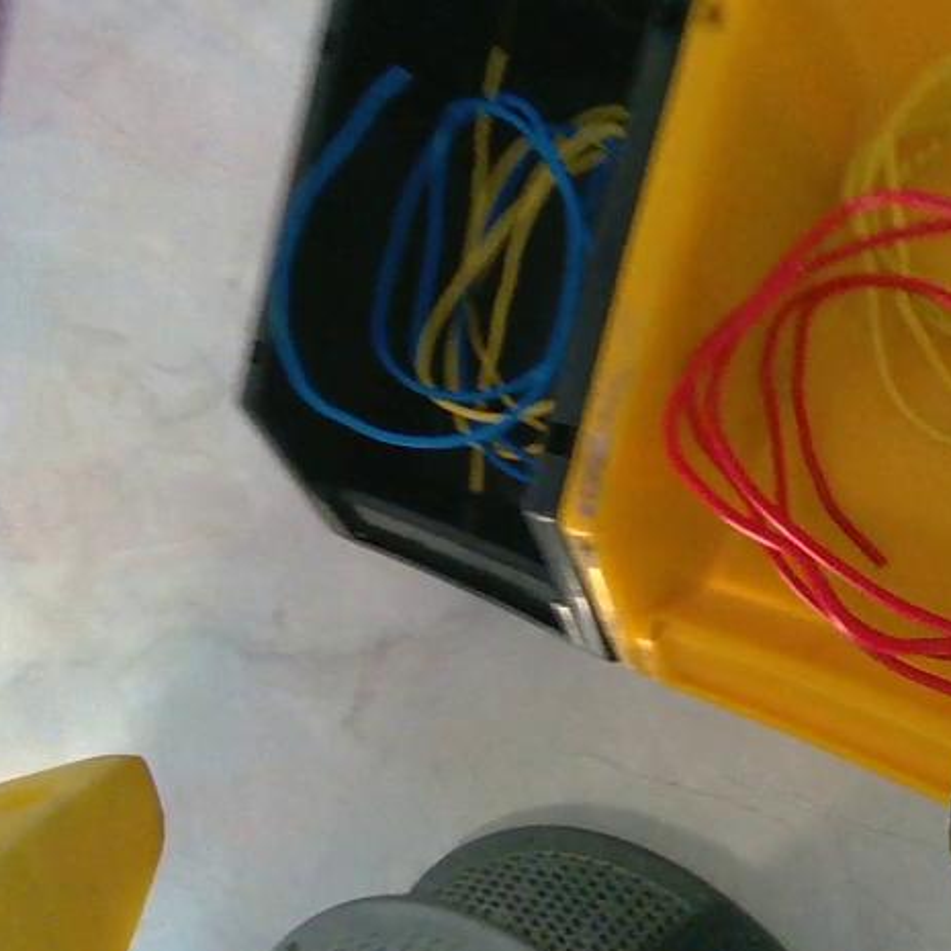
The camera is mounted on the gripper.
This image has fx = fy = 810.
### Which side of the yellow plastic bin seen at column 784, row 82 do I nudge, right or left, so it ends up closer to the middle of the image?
right

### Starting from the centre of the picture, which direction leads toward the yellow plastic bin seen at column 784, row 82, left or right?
right

